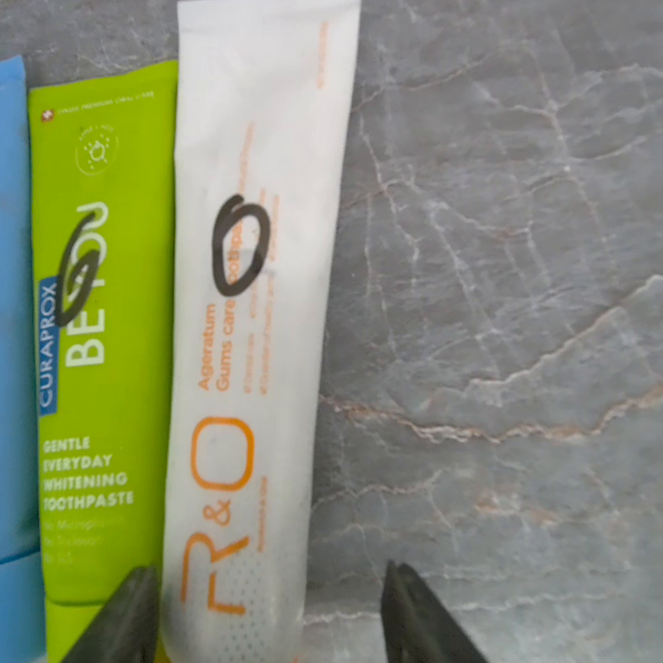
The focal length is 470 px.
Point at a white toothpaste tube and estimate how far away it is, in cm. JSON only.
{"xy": [270, 46], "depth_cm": 11.9}
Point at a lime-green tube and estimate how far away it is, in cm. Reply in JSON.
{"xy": [100, 123], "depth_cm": 12.9}
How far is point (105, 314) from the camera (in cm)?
11.3
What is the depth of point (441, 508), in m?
0.117
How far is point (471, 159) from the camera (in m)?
0.123
